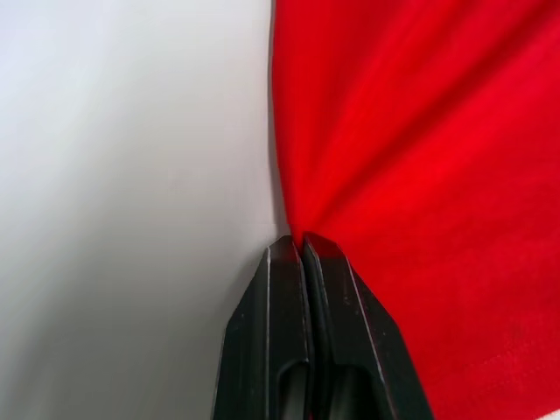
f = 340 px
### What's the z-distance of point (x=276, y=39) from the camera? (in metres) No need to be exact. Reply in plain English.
The distance between the lens and point (x=276, y=39) is 0.12 metres.

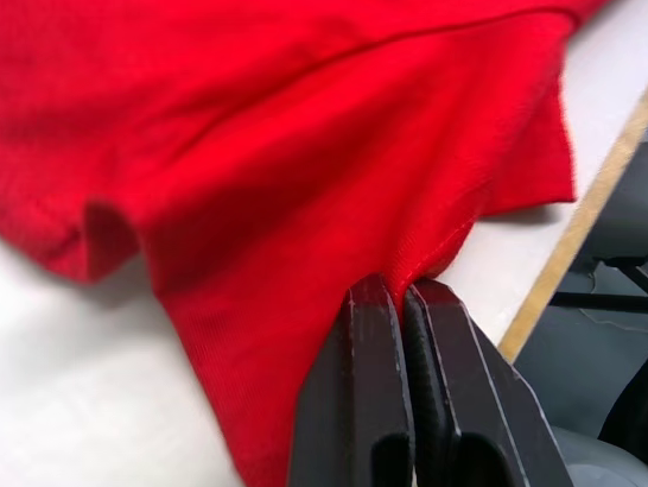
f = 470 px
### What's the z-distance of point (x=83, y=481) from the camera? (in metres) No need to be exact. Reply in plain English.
The distance between the lens and point (x=83, y=481) is 0.09 metres.

